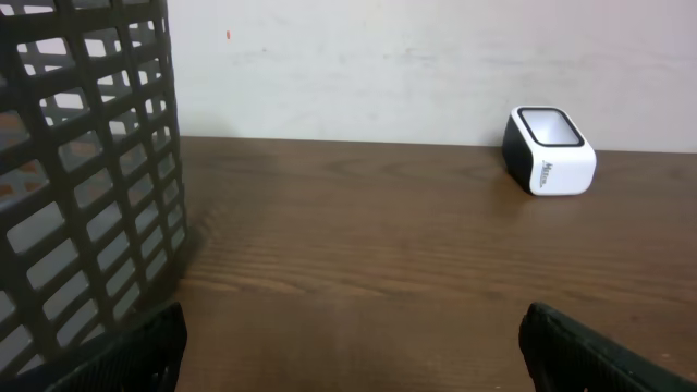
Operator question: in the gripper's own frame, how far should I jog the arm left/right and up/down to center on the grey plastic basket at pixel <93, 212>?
Shift 143 millimeters to the left and 21 millimeters down.

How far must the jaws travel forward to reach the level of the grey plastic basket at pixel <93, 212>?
Around 99 millimeters to go.

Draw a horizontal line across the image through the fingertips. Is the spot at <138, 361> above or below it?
The spot at <138, 361> appears below the fingertips in the image.

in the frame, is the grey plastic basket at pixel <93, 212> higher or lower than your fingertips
In the frame, the grey plastic basket at pixel <93, 212> appears higher than the fingertips.

